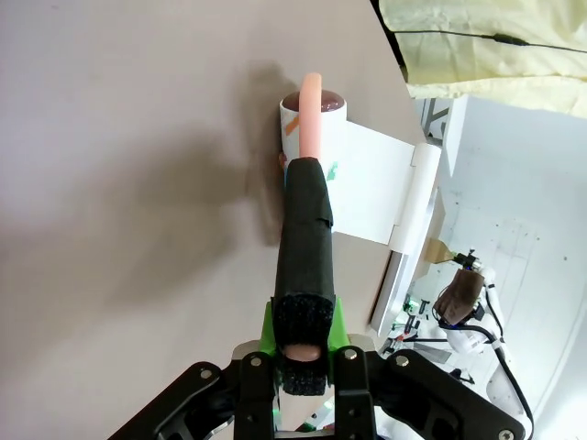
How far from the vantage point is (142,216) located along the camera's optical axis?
0.15 m

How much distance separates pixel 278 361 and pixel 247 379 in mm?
19

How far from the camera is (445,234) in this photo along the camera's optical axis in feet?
12.09

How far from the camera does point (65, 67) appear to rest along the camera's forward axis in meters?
0.09

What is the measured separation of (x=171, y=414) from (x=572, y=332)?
14.226 ft

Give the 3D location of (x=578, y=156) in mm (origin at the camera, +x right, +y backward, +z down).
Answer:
(2952, -2553, -860)

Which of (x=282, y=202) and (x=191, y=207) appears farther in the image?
(x=282, y=202)

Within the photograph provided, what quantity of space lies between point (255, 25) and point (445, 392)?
0.676 feet

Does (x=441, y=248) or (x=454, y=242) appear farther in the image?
(x=454, y=242)

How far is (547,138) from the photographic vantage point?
2.67 metres

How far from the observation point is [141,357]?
0.17 metres

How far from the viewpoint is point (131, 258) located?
0.15 meters

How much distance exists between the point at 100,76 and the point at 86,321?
0.11m

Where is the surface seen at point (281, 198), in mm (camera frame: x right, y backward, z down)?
(-15, -256, -30)

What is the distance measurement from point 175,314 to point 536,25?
2.294 feet

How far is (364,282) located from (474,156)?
3.83m

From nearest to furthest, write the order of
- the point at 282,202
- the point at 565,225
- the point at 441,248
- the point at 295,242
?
the point at 295,242 → the point at 282,202 → the point at 441,248 → the point at 565,225

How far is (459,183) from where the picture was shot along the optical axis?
366.5 cm

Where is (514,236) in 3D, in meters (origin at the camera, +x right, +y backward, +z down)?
(2.486, -3.300, -0.004)

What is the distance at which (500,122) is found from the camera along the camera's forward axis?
2930mm

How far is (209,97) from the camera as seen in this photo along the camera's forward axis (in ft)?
0.54

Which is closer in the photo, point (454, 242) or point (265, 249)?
point (265, 249)

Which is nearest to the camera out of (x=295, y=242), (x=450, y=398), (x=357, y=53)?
(x=450, y=398)
